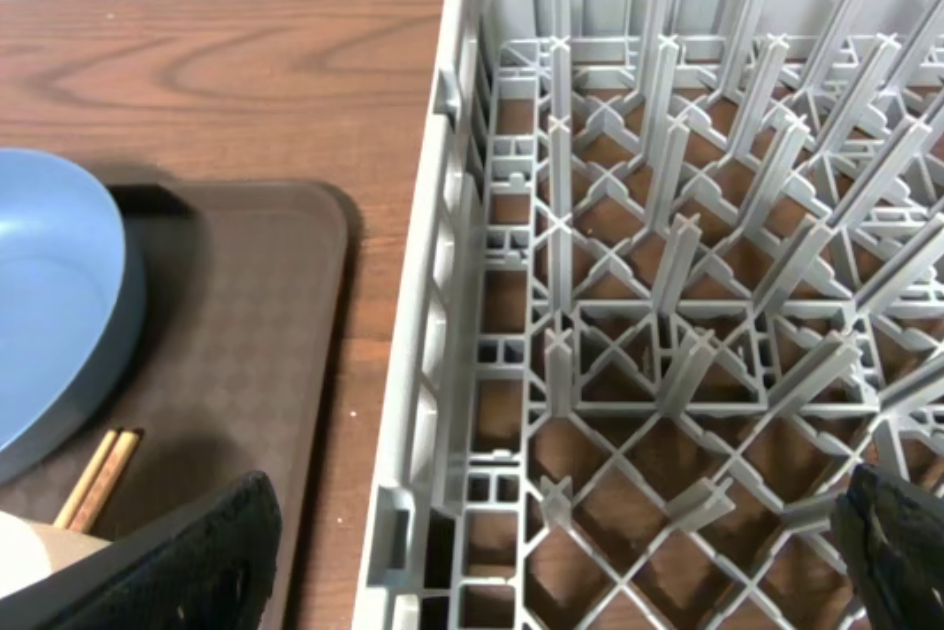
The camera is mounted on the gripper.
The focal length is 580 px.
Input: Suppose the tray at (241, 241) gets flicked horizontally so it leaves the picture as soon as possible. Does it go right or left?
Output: Left.
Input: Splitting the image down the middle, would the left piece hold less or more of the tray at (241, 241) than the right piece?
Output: More.
